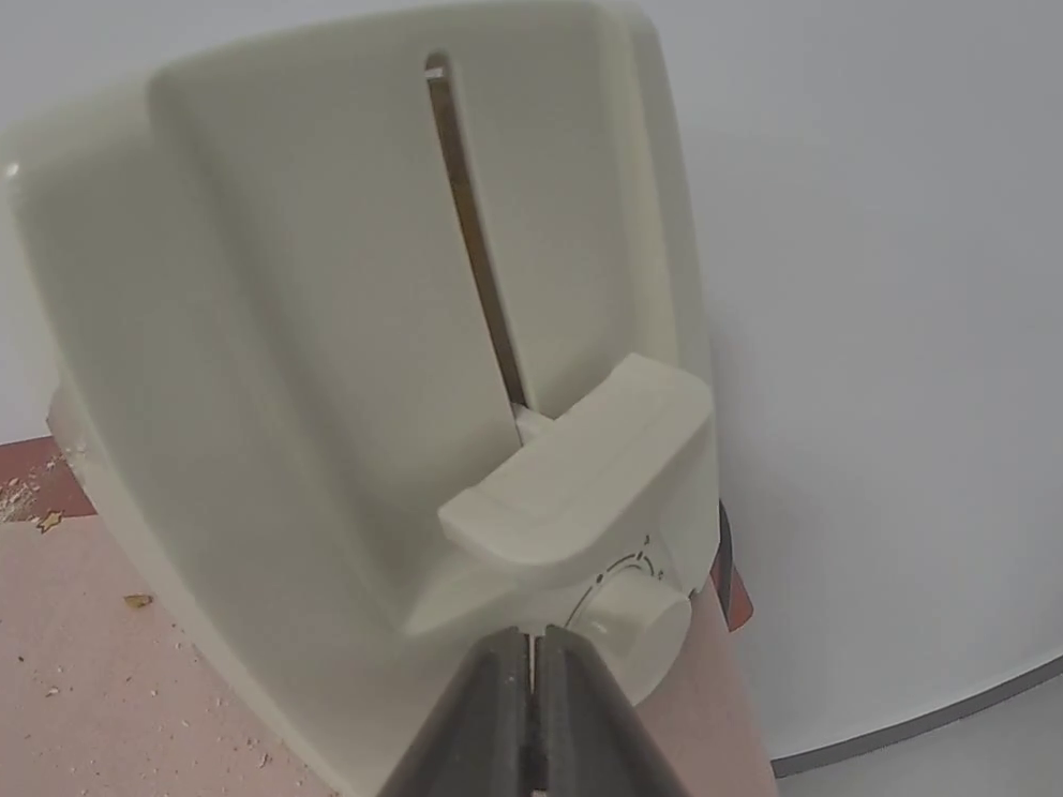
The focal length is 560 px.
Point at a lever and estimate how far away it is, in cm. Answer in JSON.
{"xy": [579, 495], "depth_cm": 8.2}
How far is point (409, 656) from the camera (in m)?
0.08
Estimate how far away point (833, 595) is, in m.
0.44
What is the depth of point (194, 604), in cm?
5.9
